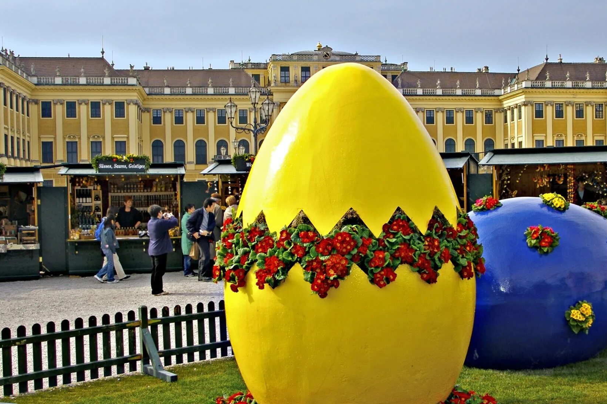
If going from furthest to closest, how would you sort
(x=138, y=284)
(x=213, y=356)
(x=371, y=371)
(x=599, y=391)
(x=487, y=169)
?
1. (x=487, y=169)
2. (x=138, y=284)
3. (x=213, y=356)
4. (x=599, y=391)
5. (x=371, y=371)

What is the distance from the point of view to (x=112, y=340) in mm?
11000

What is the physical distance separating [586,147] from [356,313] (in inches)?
659

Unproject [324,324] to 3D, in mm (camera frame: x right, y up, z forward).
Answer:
(152, -900, 5187)

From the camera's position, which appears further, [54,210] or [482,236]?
[54,210]

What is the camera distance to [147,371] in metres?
9.05

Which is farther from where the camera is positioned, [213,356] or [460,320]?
[213,356]

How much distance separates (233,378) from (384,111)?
14.1 ft

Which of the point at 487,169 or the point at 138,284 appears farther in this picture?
the point at 487,169

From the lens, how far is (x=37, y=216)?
20235mm

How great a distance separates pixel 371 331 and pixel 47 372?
4.82 m

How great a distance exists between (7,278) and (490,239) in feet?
50.4

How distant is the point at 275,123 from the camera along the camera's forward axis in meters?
6.00

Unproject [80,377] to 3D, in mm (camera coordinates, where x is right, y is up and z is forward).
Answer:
(-2665, -2103, 8679)

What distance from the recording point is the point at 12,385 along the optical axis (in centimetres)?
840

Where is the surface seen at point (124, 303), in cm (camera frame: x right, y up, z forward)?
(-359, -205, 1454)

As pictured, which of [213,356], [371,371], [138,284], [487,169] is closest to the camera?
[371,371]

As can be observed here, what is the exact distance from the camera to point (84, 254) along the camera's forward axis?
20.3 meters

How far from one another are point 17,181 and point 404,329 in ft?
55.8

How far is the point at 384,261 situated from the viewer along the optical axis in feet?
16.9

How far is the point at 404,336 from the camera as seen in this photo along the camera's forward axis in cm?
520

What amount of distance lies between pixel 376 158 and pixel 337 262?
890 mm

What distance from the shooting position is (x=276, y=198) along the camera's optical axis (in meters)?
5.58
